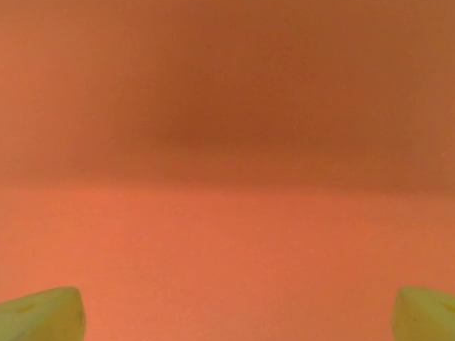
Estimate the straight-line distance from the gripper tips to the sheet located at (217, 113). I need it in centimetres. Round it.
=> 6 centimetres away.
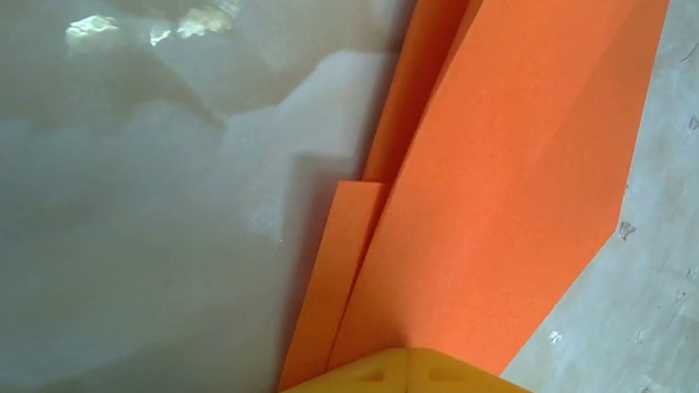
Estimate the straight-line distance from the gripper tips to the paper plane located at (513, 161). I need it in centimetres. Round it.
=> 5 centimetres away.
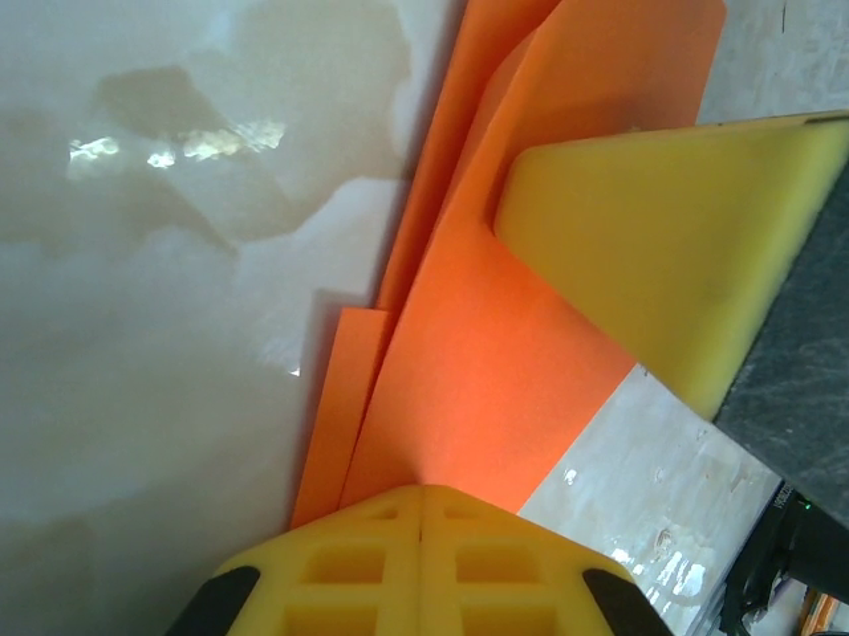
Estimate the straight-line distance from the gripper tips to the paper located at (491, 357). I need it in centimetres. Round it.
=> 3 centimetres away.
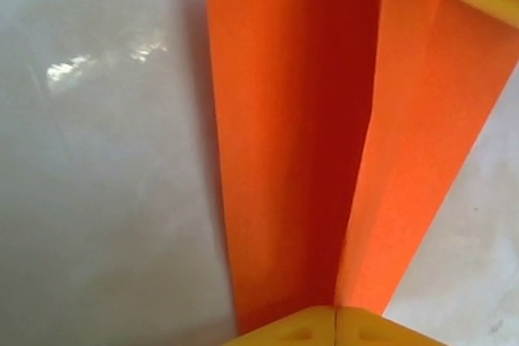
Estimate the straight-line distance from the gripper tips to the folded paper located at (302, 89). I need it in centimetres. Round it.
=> 4 centimetres away.
